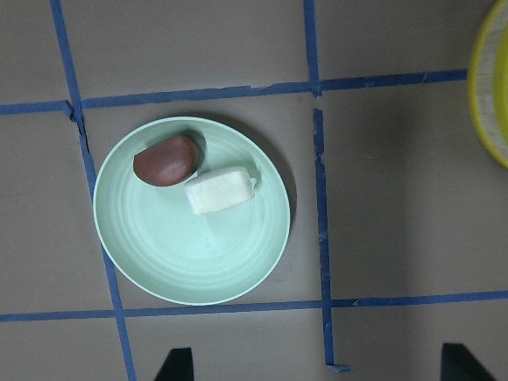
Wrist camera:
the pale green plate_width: 19.9 cm
